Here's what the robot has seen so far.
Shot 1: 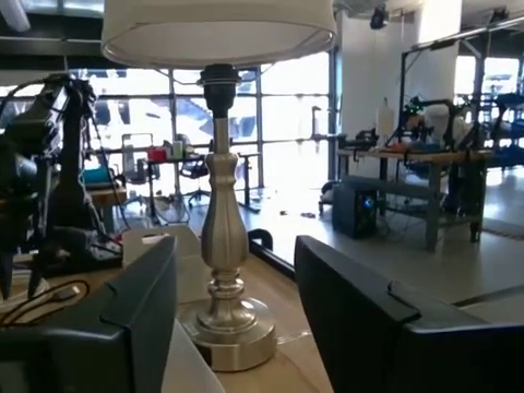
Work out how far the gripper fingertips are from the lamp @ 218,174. 12.4 in
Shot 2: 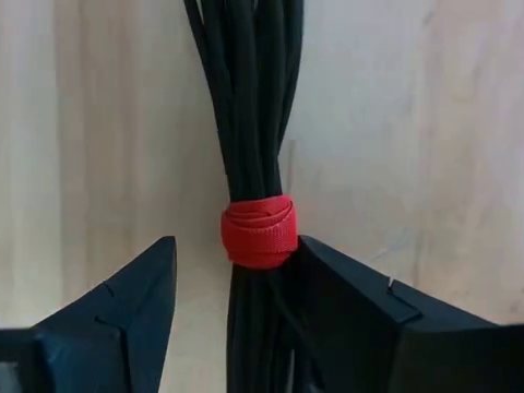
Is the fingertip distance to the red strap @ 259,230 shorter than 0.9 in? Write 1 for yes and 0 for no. 1
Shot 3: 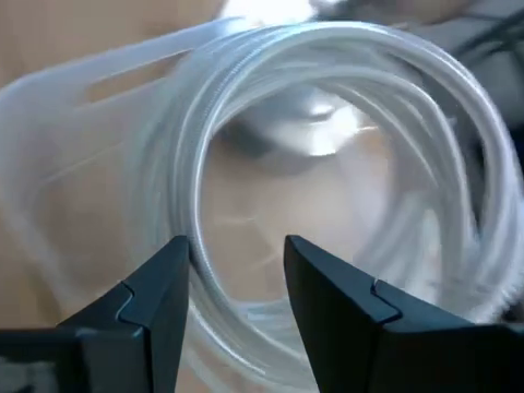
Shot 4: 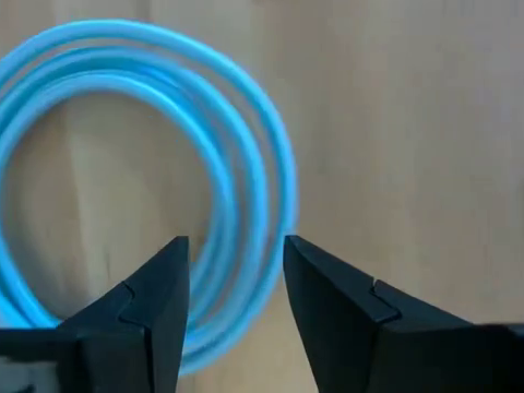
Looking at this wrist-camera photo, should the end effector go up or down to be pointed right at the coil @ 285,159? up
